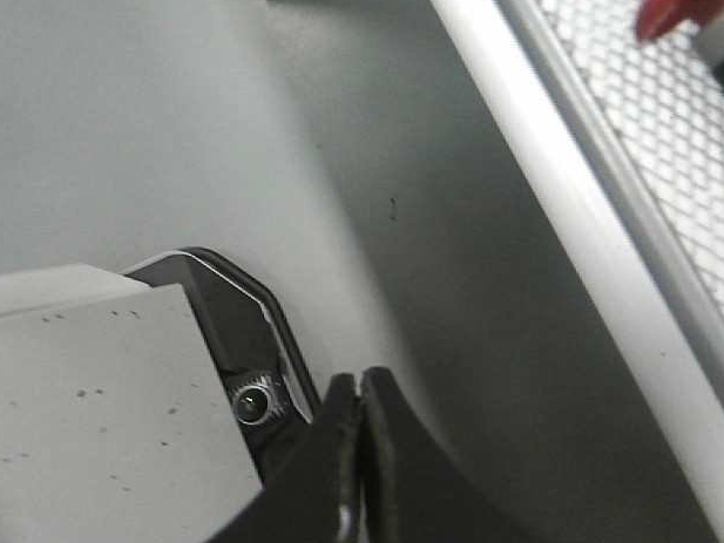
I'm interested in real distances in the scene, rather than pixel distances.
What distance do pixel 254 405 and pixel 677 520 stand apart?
72.3cm

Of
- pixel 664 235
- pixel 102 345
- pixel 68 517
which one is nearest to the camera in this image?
pixel 664 235

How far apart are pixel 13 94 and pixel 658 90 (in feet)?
3.60

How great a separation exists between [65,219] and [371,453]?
1018 mm

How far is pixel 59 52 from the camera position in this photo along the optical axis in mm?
1011

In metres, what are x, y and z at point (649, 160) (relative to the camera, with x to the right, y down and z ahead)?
(0.097, -0.038, 0.197)

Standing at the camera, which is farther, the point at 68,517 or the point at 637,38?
the point at 68,517

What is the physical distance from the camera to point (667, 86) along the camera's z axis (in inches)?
7.98

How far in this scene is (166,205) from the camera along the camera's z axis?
3.188 feet

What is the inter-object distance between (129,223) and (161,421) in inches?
18.25

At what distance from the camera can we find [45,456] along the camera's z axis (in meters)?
0.48

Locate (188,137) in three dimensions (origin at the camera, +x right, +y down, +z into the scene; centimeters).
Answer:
(-29.6, -22.8, 98.0)

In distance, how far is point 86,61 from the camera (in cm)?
100.8

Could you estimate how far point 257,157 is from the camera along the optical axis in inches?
37.90

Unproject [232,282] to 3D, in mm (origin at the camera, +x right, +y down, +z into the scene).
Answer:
(-206, 17, 921)

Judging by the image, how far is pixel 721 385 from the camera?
18.4 centimetres

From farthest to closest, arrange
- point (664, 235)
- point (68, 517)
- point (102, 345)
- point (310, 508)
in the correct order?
point (102, 345), point (68, 517), point (664, 235), point (310, 508)

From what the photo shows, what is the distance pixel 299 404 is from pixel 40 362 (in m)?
0.46

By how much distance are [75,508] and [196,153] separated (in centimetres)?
63.2

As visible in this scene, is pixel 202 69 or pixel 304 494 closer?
pixel 304 494

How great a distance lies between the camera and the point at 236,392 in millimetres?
856

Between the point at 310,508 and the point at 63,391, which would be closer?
the point at 310,508

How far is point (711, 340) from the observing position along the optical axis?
0.18 metres
